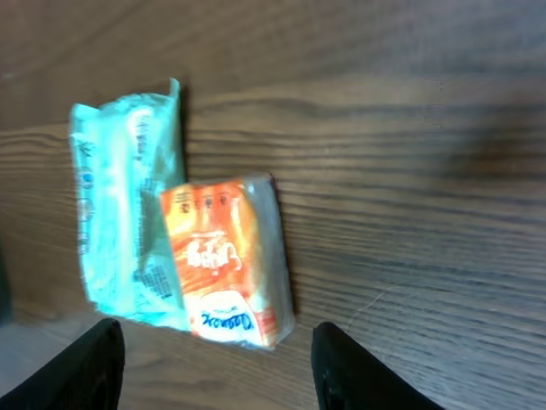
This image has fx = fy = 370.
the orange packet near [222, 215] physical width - 5 cm.
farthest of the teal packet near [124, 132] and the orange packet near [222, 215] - The teal packet.
